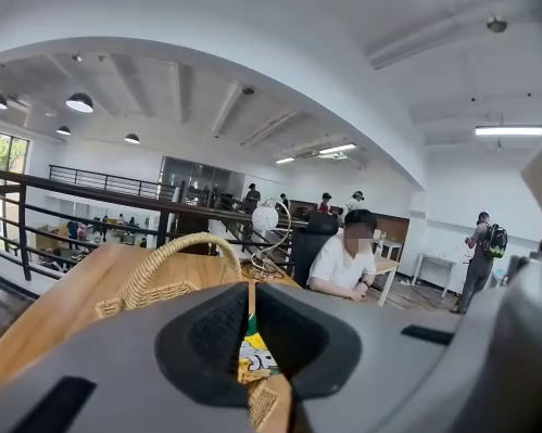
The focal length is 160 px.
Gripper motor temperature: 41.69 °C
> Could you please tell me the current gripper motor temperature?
The gripper motor temperature is 41.69 °C.
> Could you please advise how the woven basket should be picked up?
Grip it gently by its curved handle and lift it slowly so that it stays level.
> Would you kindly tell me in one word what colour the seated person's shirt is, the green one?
White
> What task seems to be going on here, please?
The gripper seems to be reaching for a colourful packet on the wooden table, perhaps to move it.
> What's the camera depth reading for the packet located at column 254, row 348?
1.3 feet
